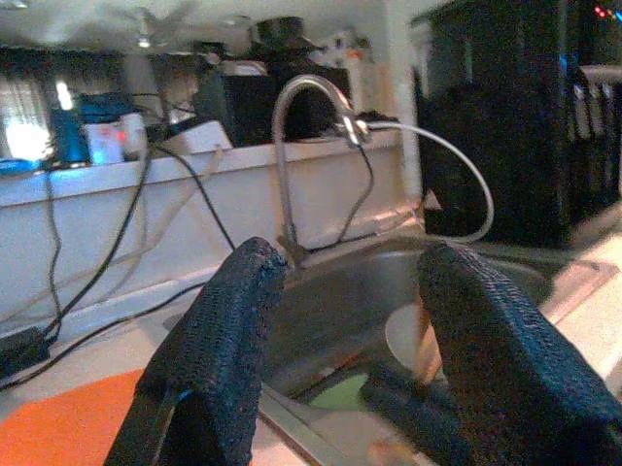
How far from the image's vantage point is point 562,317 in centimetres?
44.6

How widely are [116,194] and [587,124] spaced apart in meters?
0.781

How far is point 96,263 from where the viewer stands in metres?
0.562

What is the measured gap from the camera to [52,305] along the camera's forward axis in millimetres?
533

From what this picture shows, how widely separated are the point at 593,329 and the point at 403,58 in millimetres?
624

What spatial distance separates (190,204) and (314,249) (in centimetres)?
28.5

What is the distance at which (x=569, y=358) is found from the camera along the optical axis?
6.3cm

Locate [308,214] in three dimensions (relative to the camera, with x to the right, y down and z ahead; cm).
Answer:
(-1.4, -3.8, 82.1)

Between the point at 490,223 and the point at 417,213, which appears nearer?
the point at 490,223

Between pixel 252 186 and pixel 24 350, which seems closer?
pixel 24 350

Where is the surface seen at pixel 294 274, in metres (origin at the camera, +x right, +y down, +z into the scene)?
(-0.037, 0.076, 0.719)

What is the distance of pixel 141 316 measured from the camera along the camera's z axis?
59.7 centimetres

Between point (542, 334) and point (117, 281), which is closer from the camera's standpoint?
point (542, 334)

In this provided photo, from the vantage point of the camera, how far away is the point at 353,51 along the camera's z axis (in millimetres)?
940

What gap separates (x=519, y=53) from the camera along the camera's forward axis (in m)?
0.633

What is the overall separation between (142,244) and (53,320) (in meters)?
0.152

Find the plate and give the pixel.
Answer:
[342,392]

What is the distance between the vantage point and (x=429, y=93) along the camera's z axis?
78.3cm
